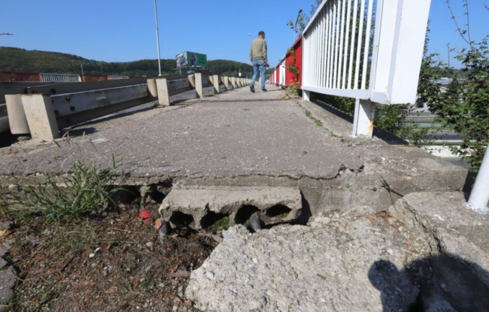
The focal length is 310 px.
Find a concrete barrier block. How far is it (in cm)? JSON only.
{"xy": [40, 116], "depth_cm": 285.8}
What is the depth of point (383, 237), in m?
1.882
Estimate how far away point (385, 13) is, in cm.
230.6
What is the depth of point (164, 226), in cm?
199.6
